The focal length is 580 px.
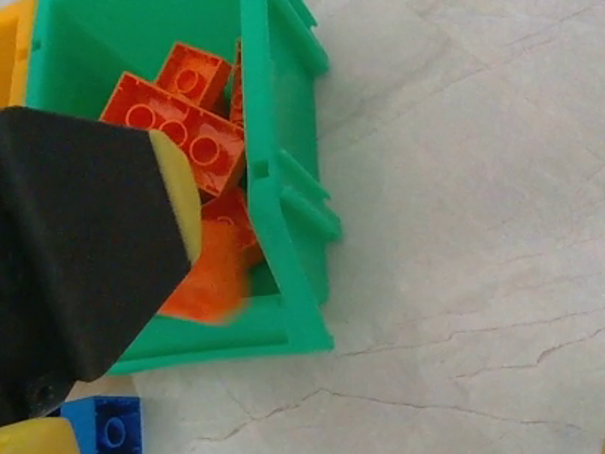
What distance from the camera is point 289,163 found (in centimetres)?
20.9

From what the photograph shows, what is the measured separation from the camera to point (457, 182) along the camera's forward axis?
0.253 meters

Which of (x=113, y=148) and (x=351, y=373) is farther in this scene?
(x=351, y=373)

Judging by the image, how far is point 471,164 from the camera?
0.252 metres

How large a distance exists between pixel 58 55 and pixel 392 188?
16.7cm

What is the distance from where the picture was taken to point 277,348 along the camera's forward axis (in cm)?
22.6

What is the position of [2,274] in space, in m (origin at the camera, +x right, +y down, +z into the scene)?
(-0.060, 0.009, 0.118)

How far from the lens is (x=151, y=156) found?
5.59 inches

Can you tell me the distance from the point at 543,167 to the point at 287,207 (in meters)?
0.112

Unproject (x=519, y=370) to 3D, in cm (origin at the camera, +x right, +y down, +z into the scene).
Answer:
(8.4, 5.6, 22.1)

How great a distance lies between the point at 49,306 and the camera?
0.124m

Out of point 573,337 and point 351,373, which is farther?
point 351,373

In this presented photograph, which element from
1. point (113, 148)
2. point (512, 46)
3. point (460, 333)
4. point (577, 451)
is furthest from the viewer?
point (512, 46)

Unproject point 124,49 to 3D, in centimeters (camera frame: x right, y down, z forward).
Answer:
(-9.1, -9.1, 30.2)

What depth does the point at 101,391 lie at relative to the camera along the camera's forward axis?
0.983 feet

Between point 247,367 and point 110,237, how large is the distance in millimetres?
152

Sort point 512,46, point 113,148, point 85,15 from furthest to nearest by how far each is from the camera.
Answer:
point 85,15
point 512,46
point 113,148

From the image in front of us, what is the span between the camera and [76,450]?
0.315 ft

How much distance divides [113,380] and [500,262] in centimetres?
19.8

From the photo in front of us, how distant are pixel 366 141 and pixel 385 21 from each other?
66mm

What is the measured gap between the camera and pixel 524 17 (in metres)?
0.262

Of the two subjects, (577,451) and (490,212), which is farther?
(490,212)

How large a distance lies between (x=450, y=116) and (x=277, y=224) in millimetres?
113
